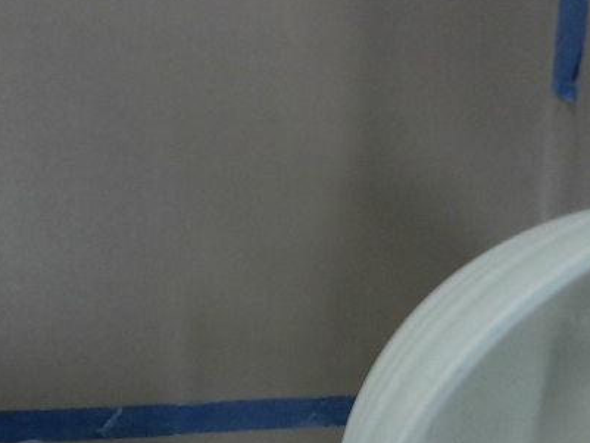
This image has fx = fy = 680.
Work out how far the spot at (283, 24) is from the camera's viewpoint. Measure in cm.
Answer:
approximately 19.8 cm
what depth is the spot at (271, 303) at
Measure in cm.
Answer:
approximately 20.3 cm
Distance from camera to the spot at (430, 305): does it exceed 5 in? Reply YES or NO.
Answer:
YES
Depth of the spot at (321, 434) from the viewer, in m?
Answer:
approximately 0.209 m
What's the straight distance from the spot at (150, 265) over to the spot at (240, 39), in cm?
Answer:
approximately 6.9 cm
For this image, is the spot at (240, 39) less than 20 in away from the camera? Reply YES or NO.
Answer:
YES
